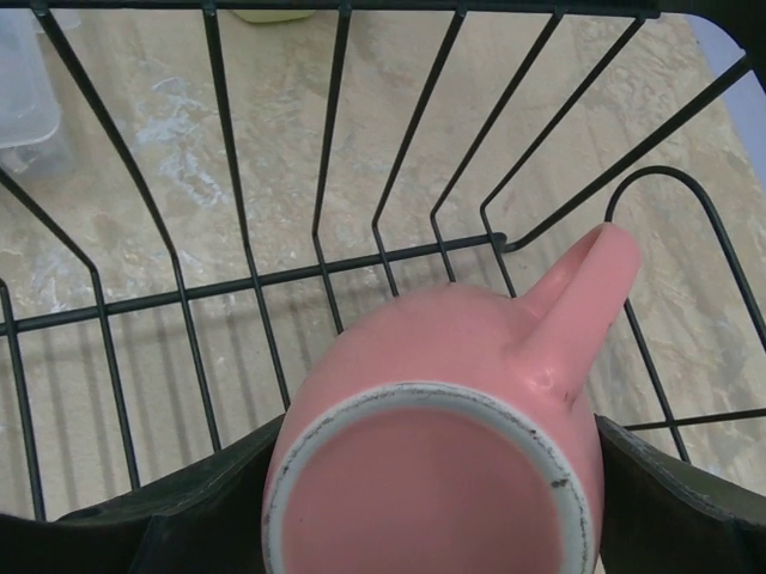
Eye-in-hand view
distance from fingertips to the pink mug: 2.4 inches.
